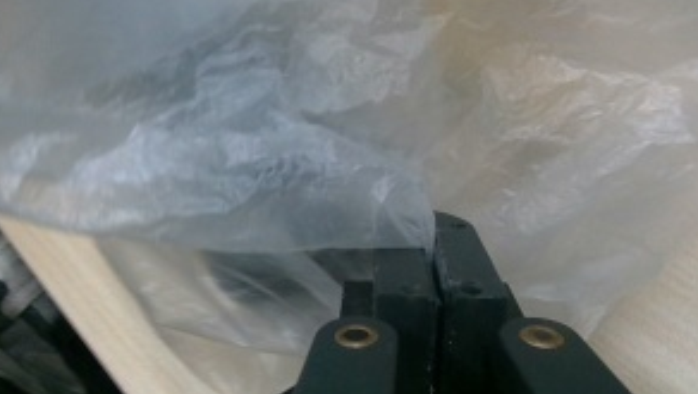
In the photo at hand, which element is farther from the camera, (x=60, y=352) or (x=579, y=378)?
(x=60, y=352)

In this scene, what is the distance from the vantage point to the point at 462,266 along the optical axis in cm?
8.5

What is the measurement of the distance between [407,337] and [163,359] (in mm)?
120

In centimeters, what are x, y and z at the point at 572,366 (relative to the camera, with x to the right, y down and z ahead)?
(2.8, 2.1, 6.3)

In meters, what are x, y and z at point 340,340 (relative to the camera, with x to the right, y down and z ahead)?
(-0.001, 0.020, 0.072)

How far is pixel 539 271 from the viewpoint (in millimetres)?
142

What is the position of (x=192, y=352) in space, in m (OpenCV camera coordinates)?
(-0.051, 0.051, 0.170)

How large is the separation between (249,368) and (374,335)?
4.04 inches

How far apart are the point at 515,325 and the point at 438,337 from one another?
0.014 metres

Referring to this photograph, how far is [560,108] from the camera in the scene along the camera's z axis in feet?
0.530

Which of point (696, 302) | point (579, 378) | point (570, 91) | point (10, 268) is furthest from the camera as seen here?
point (10, 268)

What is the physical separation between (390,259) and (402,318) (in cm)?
1.8

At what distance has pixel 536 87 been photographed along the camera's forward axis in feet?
0.542

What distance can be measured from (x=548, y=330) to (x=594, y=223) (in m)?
0.086

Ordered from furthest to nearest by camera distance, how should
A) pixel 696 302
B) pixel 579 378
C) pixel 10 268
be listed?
1. pixel 10 268
2. pixel 696 302
3. pixel 579 378

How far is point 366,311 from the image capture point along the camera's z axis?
90 millimetres

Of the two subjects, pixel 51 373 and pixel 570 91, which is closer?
pixel 570 91

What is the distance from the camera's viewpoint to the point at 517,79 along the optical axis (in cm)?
16.7

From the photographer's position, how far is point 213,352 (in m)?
0.168

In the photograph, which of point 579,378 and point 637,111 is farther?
point 637,111

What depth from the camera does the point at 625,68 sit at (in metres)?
0.162

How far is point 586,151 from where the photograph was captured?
15.3cm
